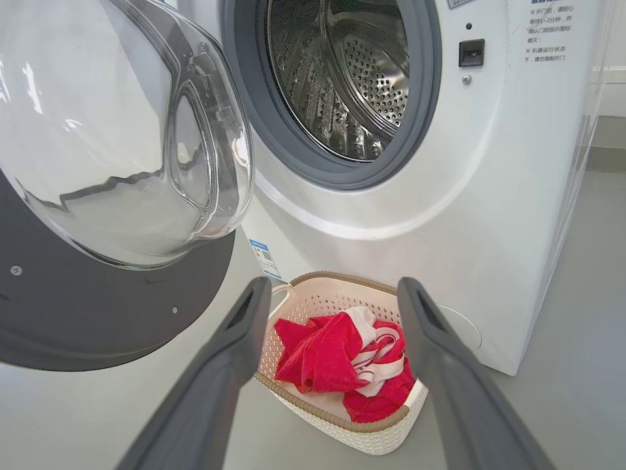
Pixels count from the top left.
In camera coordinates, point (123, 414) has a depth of sixty-five centimetres.
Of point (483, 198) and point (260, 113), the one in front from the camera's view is point (483, 198).
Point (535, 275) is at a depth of thirty-seven centimetres.
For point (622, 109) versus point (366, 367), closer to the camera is point (366, 367).
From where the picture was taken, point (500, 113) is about thirty-one centimetres away.
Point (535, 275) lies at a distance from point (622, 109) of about one hundred nine centimetres.
